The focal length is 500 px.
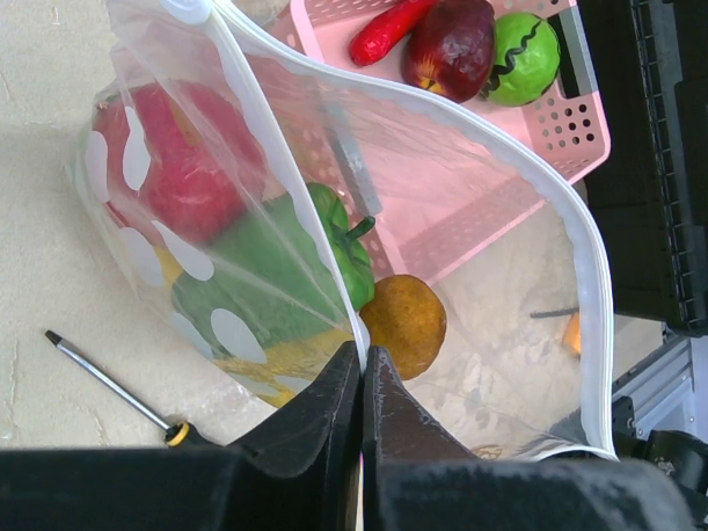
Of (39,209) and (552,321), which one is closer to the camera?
(39,209)

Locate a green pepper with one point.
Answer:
[289,260]

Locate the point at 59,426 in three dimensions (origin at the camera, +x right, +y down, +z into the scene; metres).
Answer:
(-0.176, 0.096, 0.311)

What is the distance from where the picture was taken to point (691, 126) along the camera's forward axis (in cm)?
46.8

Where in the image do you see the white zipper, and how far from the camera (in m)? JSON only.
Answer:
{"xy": [593, 337], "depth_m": 0.189}

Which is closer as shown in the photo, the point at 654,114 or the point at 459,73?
the point at 459,73

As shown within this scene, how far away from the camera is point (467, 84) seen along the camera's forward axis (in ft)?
1.318

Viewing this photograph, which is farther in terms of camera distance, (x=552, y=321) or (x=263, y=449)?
(x=552, y=321)

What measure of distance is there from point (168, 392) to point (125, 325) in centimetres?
5.4

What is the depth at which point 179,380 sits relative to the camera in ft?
1.140

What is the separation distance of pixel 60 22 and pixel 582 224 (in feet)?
1.031

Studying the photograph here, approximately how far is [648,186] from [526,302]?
177 mm

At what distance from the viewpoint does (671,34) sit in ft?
1.489

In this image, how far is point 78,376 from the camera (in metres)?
0.315

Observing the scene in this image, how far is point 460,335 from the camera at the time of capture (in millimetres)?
490

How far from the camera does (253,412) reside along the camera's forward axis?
375mm

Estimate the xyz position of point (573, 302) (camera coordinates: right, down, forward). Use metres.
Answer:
(0.268, 0.045, 0.592)

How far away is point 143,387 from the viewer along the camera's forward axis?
0.335 m
